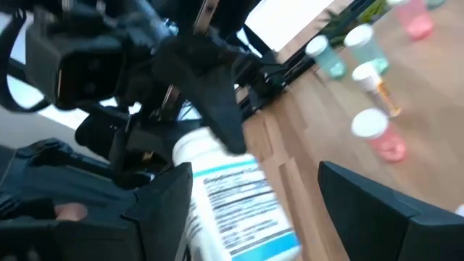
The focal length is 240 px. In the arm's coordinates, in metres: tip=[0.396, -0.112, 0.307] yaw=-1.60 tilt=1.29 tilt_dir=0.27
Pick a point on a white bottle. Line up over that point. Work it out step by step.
White bottle: pixel (232, 199)
Where the gripper would land: (391, 257)
Offset right in the image ≈ -0.023 m
Offset up in the image ≈ -0.003 m
Image right, in the arm's axes = (cos(yaw), sin(yaw)) = (cos(-1.60), sin(-1.60)) = (-0.029, -1.000)
Image up, in the arm's axes = (-sin(yaw), cos(yaw)) = (1.000, -0.029)
Move = offset right × image right + offset up × image up = -0.023 × (-0.029, -1.000) + (-0.003) × (1.000, -0.029) = (-0.002, 0.023) m
Goal = tip + move = (0.396, -0.112) + (-0.002, 0.023) = (0.394, -0.089) m
Distance to move = √((-0.002)² + 0.023²) = 0.023 m
Lined up already (within 0.02 m)? 0.023 ≥ 0.02, so no
